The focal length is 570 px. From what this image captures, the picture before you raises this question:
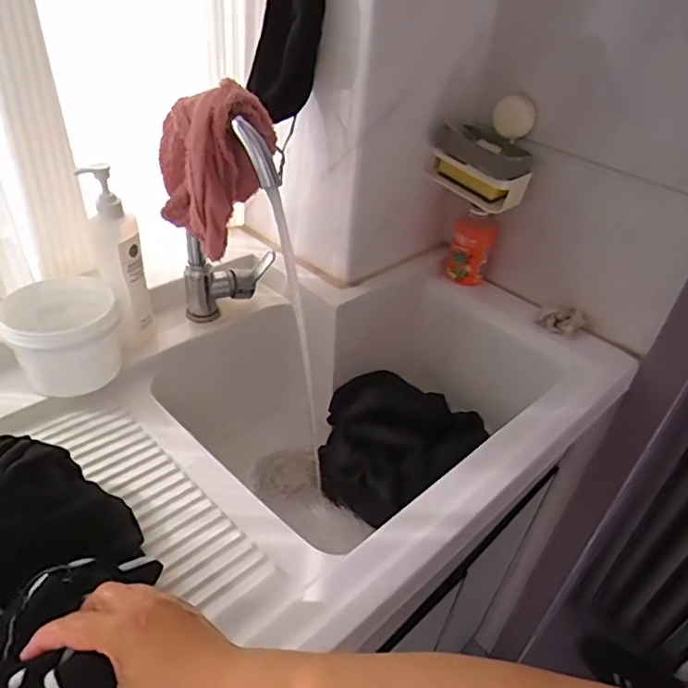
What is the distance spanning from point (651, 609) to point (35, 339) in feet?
4.574

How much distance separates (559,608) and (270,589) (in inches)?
44.58

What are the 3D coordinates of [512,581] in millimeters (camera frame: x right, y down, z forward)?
(403, 567, 1355)

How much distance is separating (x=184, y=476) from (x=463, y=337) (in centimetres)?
46.5

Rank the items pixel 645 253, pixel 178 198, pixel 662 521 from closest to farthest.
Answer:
1. pixel 178 198
2. pixel 645 253
3. pixel 662 521

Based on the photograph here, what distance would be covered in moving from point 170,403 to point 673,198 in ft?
2.194

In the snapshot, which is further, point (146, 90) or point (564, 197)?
point (146, 90)

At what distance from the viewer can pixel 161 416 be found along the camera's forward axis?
27.65 inches

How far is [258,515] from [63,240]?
486 millimetres

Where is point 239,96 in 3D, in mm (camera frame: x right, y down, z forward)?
(-110, -261, 598)

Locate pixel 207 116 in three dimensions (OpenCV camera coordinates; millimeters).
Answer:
(-142, -237, 589)

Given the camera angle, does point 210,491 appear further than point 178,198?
No

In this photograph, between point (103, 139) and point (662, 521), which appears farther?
point (662, 521)

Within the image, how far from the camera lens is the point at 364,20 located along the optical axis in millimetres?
686

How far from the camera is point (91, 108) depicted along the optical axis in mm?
908

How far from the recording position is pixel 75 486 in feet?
1.660

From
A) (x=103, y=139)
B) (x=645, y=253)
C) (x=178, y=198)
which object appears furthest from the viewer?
(x=103, y=139)

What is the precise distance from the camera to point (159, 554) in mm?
520

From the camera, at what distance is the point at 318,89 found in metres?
0.779

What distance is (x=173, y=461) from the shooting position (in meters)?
0.624

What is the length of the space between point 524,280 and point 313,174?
38.6 cm

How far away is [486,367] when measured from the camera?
0.866 m

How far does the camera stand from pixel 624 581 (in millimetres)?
1329
